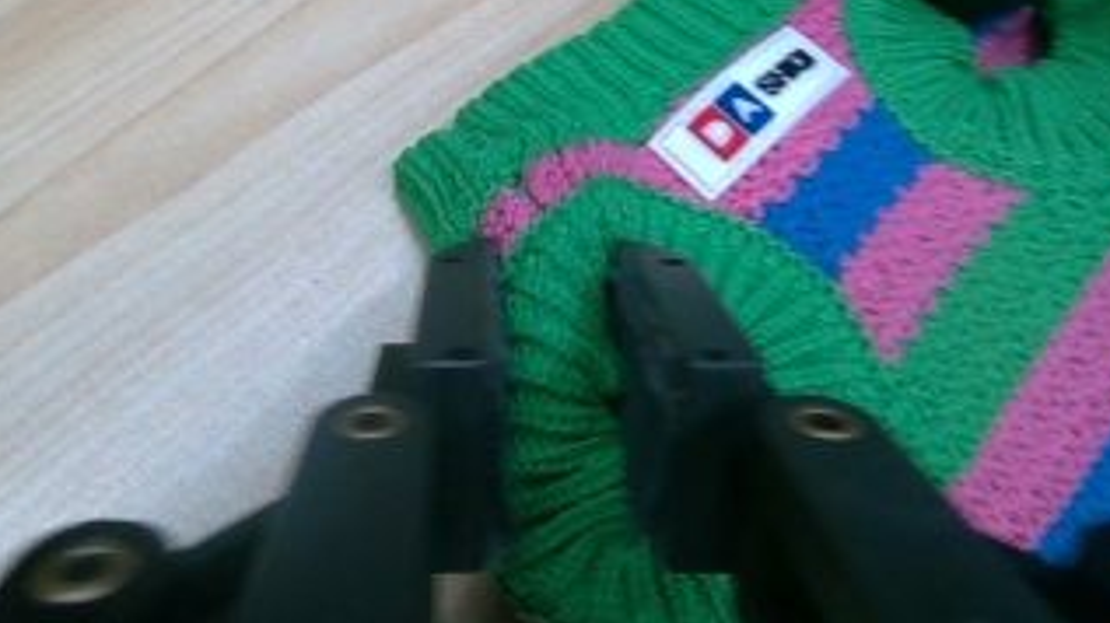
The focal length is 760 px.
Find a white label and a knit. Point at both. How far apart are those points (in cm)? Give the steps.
White label: at (744, 110), depth ≈ 12.0 cm
Knit: at (968, 257), depth ≈ 11.0 cm
Difference across the image ≈ 3.8 cm
Depth difference = 12.0 - 11.0 = 1.0 cm
Distance = √(difference across the image² + depth difference²) = √(3.8² + 1.0²) = 3.9 cm
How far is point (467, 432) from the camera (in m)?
0.075
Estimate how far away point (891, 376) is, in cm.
10.2
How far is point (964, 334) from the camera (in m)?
0.105
